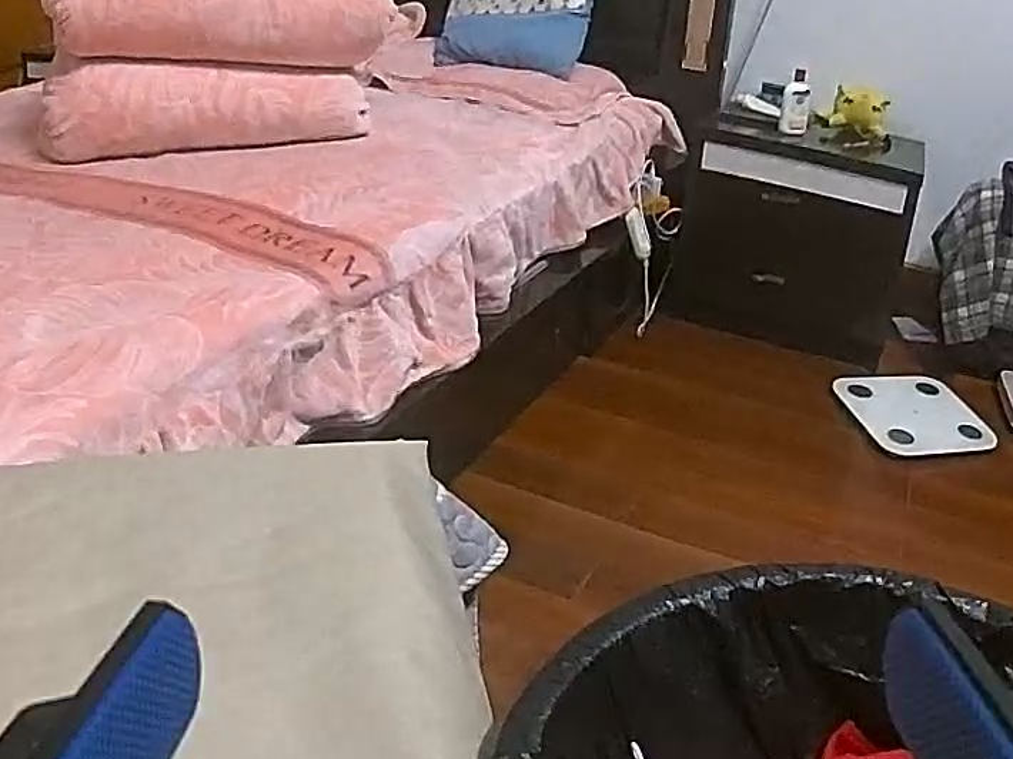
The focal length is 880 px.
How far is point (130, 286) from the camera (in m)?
0.929
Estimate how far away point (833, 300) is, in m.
1.862
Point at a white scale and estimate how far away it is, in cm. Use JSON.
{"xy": [912, 415], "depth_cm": 169.6}
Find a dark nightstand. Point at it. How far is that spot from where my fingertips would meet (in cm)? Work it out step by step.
Where the fingertips would meet: pixel (542, 608), depth: about 13.1 cm
Dark nightstand: pixel (793, 241), depth: about 184.1 cm
Ahead = object depth - fingertip depth = 184.1 - 13.1 = 171.0 cm
Right of the fingertips: about 54.1 cm
Down from the fingertips: about -33.3 cm
Total distance = sqrt(ahead^2 + right^2 + down^2) = sqrt(171.0^2 + 54.1^2 + (-33.3)^2) = 182.4 cm
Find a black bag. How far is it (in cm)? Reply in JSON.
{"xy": [731, 674], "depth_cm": 46.4}
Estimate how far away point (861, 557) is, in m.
1.317
